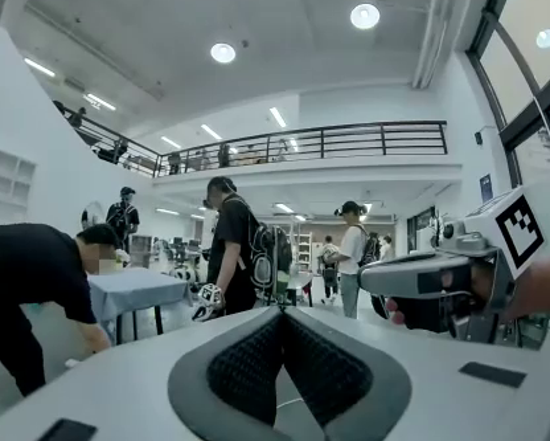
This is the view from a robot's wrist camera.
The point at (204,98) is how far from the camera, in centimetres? 581.6 centimetres
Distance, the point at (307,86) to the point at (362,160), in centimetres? 277.5 centimetres
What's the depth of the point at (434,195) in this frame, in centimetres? 454.0 centimetres
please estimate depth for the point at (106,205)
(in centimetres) 362.7 centimetres
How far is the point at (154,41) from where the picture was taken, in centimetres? 382.6 centimetres
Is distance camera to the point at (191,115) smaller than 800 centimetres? yes
